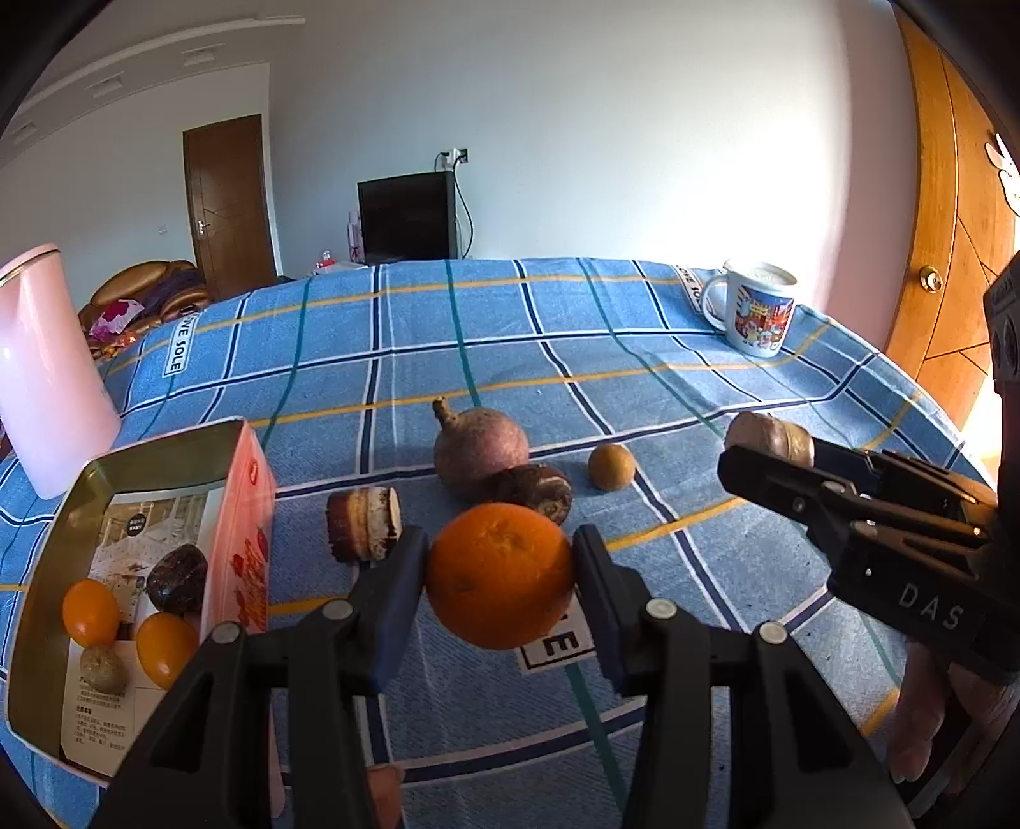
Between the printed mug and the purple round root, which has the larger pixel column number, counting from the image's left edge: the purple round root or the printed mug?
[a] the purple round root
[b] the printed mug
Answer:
b
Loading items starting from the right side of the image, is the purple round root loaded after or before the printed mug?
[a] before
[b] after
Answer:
b
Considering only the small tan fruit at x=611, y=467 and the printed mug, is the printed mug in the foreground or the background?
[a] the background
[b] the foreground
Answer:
a
